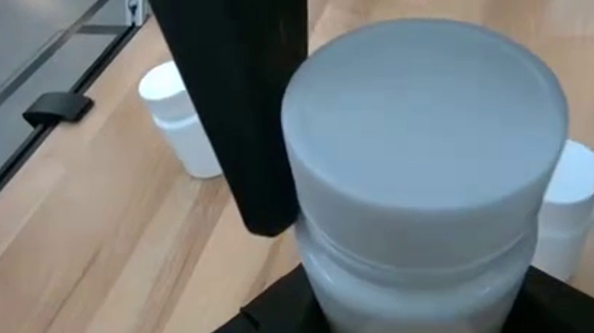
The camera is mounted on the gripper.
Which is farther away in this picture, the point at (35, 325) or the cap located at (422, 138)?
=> point at (35, 325)
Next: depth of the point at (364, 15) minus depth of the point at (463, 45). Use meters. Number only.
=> 0.352
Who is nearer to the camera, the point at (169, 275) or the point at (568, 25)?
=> point at (169, 275)
